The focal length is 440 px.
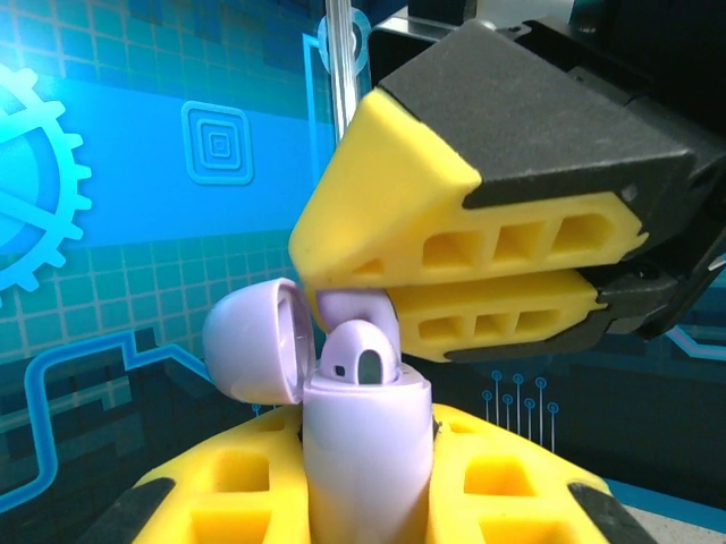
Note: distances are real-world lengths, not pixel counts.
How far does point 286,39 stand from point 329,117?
0.498 feet

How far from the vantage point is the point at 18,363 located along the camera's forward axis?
0.460m

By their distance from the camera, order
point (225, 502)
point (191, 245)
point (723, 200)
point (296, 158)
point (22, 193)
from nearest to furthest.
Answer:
1. point (225, 502)
2. point (723, 200)
3. point (22, 193)
4. point (191, 245)
5. point (296, 158)

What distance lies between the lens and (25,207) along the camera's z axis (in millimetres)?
465

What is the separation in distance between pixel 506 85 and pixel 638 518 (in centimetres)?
68.9

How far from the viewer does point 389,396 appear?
0.062 m

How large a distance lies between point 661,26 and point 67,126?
579 millimetres

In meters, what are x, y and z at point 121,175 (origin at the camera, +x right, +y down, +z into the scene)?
(-0.298, -0.119, 0.543)

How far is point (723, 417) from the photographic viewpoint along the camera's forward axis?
571 mm

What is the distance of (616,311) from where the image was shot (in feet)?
0.331

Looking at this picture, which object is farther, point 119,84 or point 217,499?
point 119,84

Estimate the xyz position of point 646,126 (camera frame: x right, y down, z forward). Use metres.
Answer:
(0.045, -0.023, 0.069)

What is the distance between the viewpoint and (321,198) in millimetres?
88

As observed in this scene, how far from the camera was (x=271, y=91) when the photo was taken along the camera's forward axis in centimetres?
72.7

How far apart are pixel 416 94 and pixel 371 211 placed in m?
0.024

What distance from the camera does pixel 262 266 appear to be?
718 mm

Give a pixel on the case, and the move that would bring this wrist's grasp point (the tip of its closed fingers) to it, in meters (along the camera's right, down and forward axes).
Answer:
[369, 452], offset (0.000, -0.009, -0.033)

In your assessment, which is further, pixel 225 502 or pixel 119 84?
pixel 119 84
